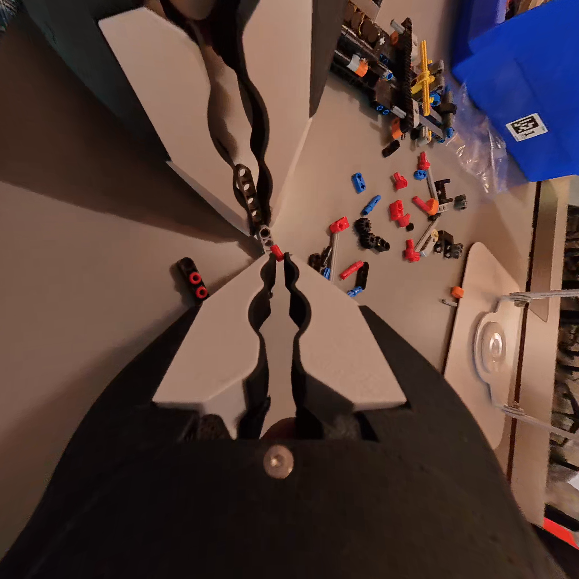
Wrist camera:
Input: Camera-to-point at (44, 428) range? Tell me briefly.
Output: The depth of the point at (44, 428) is 109 mm.
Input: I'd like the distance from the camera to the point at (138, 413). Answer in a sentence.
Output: The z-distance from the camera to the point at (138, 413) is 61 mm.
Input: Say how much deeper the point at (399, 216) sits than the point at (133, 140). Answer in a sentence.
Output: The depth of the point at (399, 216) exceeds that of the point at (133, 140) by 107 mm.
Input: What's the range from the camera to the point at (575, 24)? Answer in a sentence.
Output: Measured from the camera, the point at (575, 24) is 225 mm away.
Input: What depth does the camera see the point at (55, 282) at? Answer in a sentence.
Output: In this image, the depth of the point at (55, 282) is roughly 110 mm.
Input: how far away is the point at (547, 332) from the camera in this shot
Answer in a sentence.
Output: In this image, the depth of the point at (547, 332) is roughly 475 mm.
